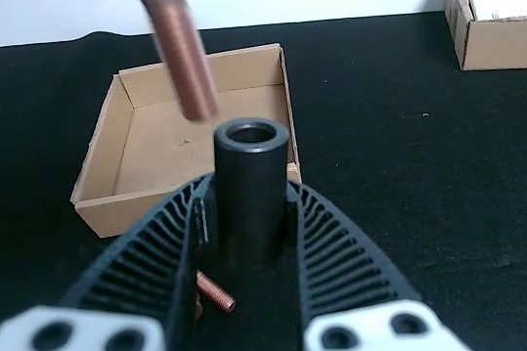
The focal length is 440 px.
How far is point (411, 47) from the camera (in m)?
0.43
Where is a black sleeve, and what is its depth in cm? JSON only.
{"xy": [250, 163], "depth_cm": 10.9}
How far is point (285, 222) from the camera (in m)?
0.12
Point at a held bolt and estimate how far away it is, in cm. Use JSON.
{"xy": [175, 31], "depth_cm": 9.2}
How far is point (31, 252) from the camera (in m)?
0.33
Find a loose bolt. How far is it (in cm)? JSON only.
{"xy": [216, 291], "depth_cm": 27.7}
